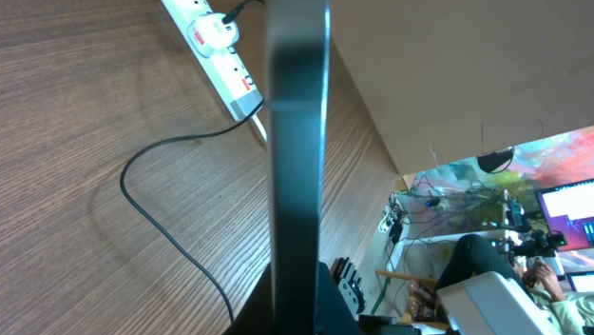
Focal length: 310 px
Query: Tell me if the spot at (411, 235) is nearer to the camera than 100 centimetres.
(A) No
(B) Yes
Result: (A)
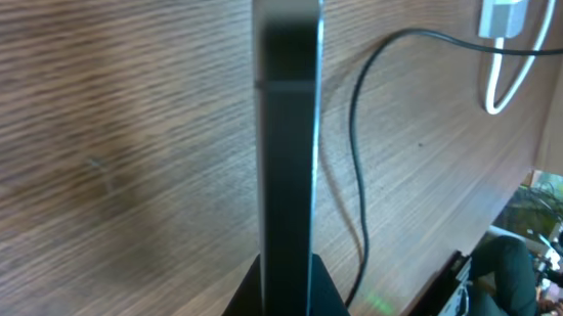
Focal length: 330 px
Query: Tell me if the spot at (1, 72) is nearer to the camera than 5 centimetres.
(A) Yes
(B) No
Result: (B)
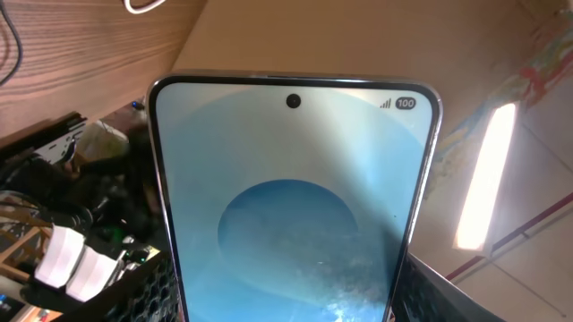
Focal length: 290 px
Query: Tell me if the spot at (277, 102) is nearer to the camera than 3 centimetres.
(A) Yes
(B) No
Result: (B)
